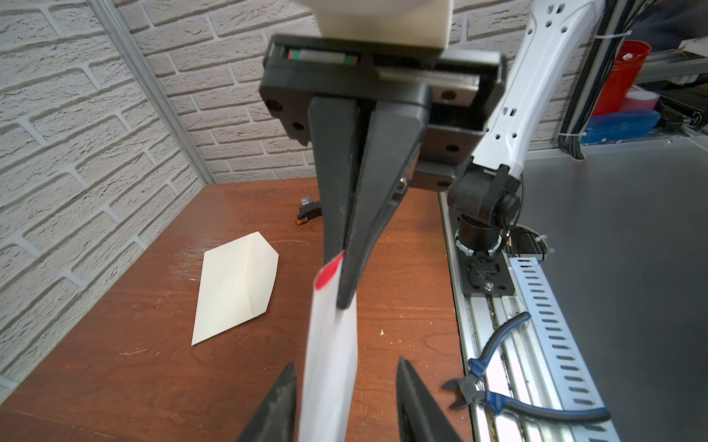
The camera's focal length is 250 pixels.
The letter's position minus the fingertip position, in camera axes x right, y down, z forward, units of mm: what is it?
(-4, -8, -3)
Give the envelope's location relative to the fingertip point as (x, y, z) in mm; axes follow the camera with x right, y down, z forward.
(-218, 51, 385)
